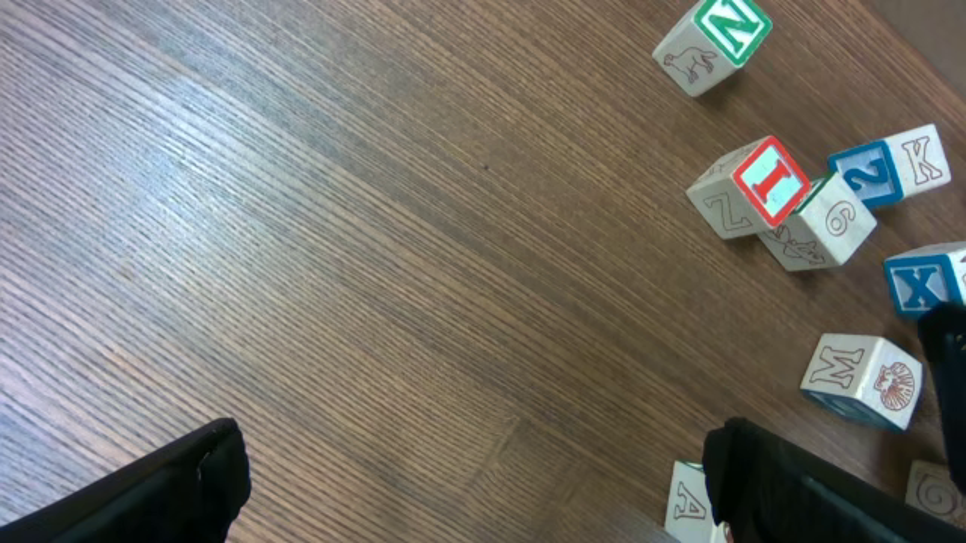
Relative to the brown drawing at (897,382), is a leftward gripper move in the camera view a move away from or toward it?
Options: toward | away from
away from
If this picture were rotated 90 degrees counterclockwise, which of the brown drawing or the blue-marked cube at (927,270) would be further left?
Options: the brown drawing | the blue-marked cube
the blue-marked cube
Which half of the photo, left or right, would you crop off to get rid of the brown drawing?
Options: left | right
right
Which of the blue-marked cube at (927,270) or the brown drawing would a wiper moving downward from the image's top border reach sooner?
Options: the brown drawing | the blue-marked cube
the blue-marked cube
